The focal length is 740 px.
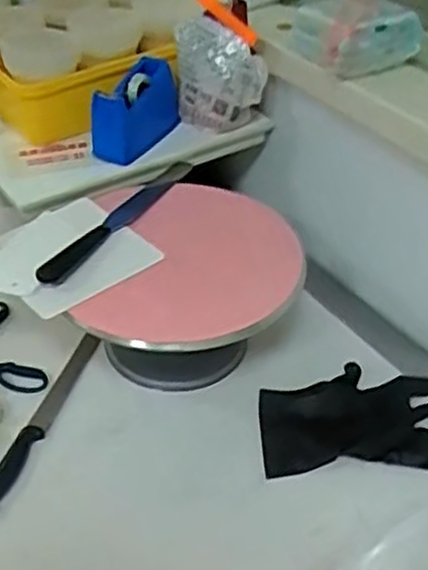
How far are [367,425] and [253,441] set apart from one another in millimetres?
132

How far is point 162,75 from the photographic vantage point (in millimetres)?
975

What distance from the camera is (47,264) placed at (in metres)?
0.78

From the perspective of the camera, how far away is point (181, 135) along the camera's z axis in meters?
1.00

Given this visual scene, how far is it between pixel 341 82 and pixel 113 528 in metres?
0.58

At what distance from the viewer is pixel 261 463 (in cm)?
78.3

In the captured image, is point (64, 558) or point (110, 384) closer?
point (64, 558)

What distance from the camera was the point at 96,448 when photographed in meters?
0.79

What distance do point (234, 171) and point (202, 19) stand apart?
0.726 feet

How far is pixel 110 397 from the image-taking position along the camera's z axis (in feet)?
2.74

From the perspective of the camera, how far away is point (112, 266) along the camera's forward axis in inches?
31.71

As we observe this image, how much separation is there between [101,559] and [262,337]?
33.3cm

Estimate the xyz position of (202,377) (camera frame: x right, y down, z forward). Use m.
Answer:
(-0.014, 0.110, 0.876)

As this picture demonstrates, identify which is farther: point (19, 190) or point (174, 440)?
point (19, 190)

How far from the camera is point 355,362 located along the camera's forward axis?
0.86 meters

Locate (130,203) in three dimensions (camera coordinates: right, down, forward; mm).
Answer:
(-104, -100, 915)

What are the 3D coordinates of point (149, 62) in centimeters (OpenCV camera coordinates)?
(-8.3, -28.4, 96.7)

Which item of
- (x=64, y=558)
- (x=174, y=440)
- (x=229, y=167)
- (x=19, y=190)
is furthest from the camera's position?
(x=229, y=167)

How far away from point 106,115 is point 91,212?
0.471ft

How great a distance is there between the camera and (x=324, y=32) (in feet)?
2.98

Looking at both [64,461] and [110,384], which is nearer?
[64,461]

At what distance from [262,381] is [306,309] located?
10.1 cm

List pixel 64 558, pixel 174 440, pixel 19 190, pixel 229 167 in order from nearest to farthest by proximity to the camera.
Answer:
1. pixel 64 558
2. pixel 174 440
3. pixel 19 190
4. pixel 229 167
